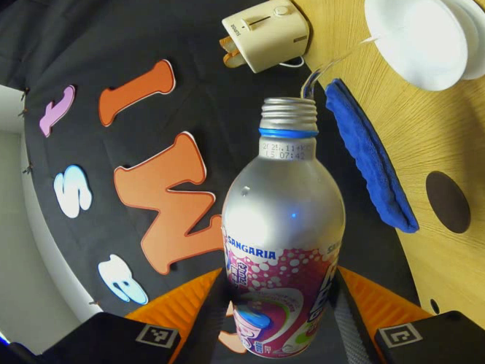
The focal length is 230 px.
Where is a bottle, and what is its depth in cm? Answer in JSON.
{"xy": [284, 217], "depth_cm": 9.2}
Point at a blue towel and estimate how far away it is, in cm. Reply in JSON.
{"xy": [361, 138], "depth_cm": 39.0}
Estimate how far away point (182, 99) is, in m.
0.584
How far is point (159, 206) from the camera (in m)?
0.547
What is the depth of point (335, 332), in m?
0.502
